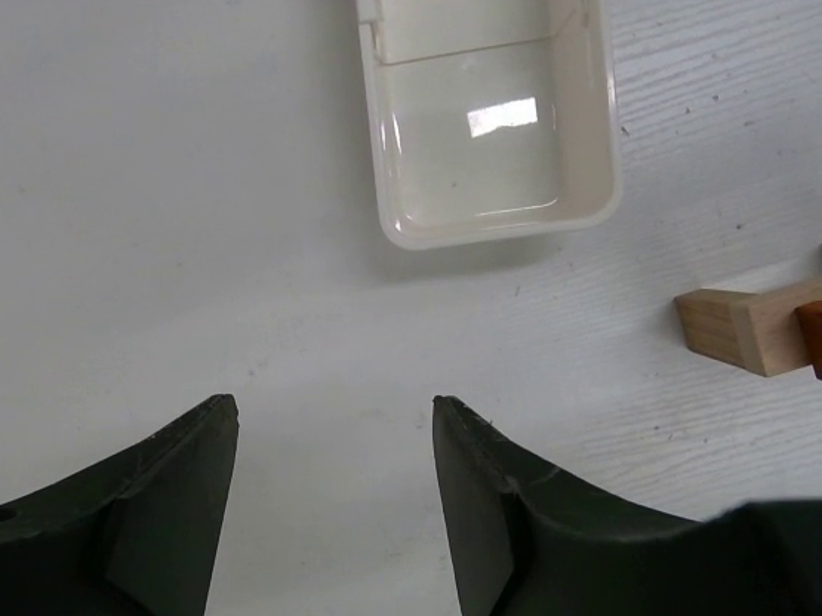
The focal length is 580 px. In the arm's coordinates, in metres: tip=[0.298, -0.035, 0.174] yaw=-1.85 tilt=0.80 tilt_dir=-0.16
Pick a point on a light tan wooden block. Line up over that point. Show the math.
Light tan wooden block: pixel (751, 332)
Spot straight below the gripper: (379, 346)
Gap right in the picture ≈ 0.148 m
Gap up in the picture ≈ 0.012 m
Picture right, in the arm's axes = (cos(yaw), sin(yaw)) = (cos(-1.85), sin(-1.85)) = (-0.276, -0.961)
Picture up, in the arm's axes = (-sin(yaw), cos(yaw)) = (0.961, -0.276)
Move = gap right × picture right + gap up × picture up = 0.148 × (-0.276, -0.961) + 0.012 × (0.961, -0.276) = (-0.029, -0.146) m
New position = tip + move = (0.298, -0.035) + (-0.029, -0.146) = (0.269, -0.181) m
Distance to move = √((-0.029)² + (-0.146)²) = 0.149 m
Lined up before moving (within 0.02 m)? 0.149 ≥ 0.02, so no
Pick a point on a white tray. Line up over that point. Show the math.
White tray: pixel (490, 80)
Spot straight below the gripper: (379, 346)
Gap right in the picture ≈ 0.056 m
Gap up in the picture ≈ 0.132 m
Picture right, in the arm's axes = (cos(yaw), sin(yaw)) = (cos(-1.85), sin(-1.85)) = (-0.276, -0.961)
Picture up, in the arm's axes = (-sin(yaw), cos(yaw)) = (0.961, -0.276)
Move = gap right × picture right + gap up × picture up = 0.056 × (-0.276, -0.961) + 0.132 × (0.961, -0.276) = (0.111, -0.090) m
New position = tip + move = (0.298, -0.035) + (0.111, -0.090) = (0.409, -0.125) m
Distance to move = √(0.111² + (-0.090)²) = 0.143 m
Lined up before moving (within 0.02 m)? 0.143 ≥ 0.02, so no
